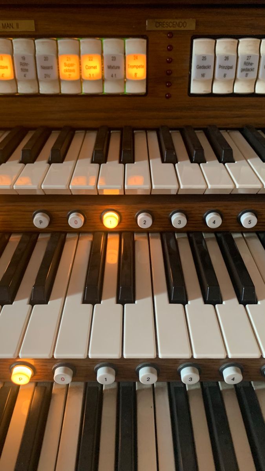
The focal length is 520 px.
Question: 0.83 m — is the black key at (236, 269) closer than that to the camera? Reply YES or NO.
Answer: YES

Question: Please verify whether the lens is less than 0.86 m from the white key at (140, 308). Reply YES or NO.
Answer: YES

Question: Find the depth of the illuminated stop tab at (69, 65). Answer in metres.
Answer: It's 0.47 m away.

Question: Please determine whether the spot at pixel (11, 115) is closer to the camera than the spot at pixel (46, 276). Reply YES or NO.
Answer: NO

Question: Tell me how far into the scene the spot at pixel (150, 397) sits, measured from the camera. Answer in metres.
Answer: I'd say 0.41 m.

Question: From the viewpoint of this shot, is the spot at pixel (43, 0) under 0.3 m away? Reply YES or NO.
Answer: NO

